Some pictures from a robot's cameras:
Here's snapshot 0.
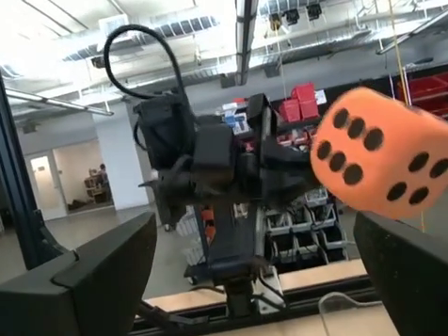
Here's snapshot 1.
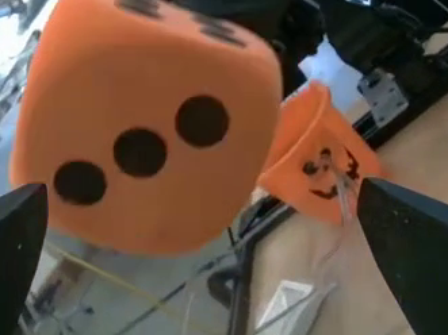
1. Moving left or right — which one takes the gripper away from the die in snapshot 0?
Left.
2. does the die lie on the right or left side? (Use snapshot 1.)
Left.
